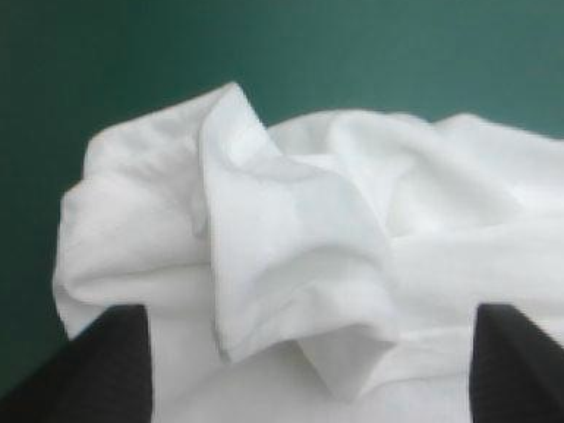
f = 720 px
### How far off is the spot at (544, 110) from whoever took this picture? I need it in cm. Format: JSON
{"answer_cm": 22.6}

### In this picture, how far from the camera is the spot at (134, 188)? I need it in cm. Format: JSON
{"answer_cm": 23.7}

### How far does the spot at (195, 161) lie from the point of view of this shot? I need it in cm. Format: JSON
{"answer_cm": 23.6}

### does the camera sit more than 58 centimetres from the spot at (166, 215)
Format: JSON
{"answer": false}

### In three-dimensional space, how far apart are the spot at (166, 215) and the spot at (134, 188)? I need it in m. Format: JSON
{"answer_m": 0.014}

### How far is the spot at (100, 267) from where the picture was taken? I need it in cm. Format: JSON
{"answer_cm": 23.7}

